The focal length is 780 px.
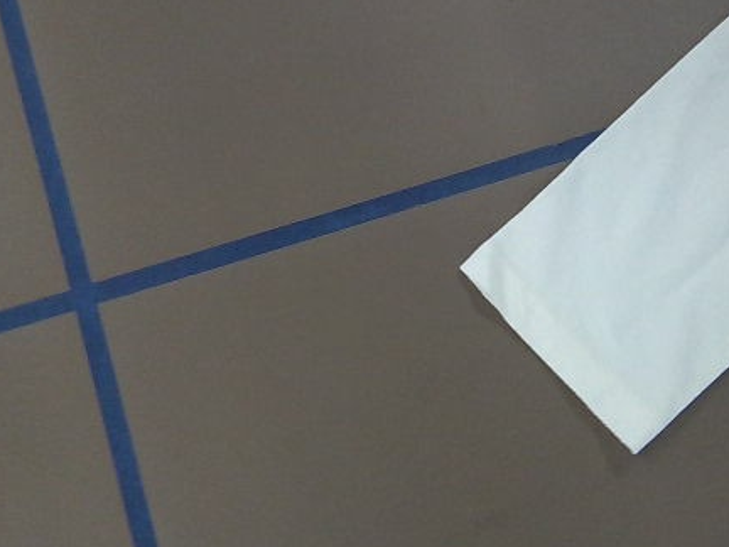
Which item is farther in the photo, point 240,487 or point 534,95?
point 534,95

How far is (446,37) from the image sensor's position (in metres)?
0.39

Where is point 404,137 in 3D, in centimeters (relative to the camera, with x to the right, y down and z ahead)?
(1.9, -6.6, 37.9)

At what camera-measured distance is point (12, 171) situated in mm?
377

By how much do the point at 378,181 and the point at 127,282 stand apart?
0.13m

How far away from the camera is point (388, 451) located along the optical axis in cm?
36.1

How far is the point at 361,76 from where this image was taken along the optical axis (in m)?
0.38

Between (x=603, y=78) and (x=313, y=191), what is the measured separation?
0.15m

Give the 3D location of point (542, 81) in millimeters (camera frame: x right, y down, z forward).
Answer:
(88, -95, 383)

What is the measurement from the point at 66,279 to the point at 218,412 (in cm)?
9.3

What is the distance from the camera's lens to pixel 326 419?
0.36m

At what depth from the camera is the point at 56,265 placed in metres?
0.37

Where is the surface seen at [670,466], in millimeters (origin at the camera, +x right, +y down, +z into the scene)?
(143, 90, 359)

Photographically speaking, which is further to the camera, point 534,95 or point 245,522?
point 534,95

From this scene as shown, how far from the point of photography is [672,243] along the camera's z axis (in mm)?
367

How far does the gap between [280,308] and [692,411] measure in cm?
20.0

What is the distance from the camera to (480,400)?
36.5 centimetres

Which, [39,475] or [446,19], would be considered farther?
[446,19]

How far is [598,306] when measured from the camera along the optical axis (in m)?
0.36

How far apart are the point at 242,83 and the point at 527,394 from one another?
202mm
